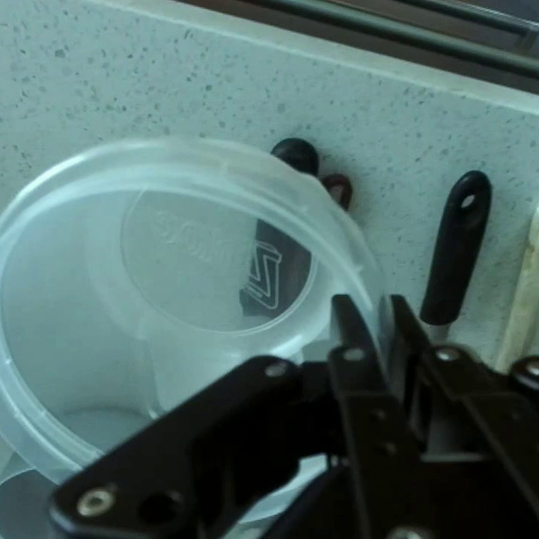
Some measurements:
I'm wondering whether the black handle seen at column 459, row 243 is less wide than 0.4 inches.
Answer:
No
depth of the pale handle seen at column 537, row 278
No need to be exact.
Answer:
14 inches
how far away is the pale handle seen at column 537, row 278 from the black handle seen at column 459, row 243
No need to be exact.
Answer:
3 inches
